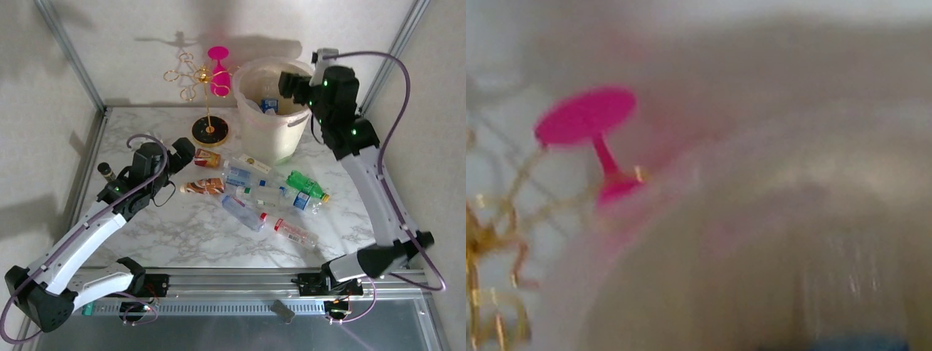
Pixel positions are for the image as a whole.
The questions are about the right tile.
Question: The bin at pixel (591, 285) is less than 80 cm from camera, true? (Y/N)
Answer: Y

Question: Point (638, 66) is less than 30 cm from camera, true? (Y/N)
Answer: N

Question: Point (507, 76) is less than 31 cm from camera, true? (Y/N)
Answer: N

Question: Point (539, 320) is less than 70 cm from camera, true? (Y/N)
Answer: Y

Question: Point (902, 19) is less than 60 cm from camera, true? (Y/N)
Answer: Y

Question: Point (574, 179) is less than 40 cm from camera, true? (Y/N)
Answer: N

